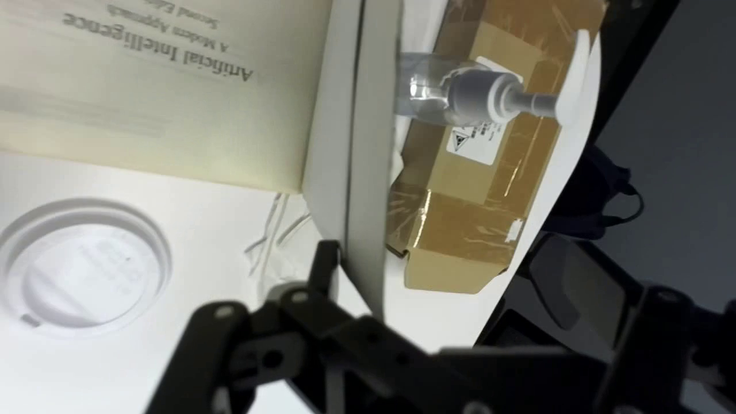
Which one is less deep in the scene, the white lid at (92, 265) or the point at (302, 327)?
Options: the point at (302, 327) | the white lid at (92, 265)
the point at (302, 327)
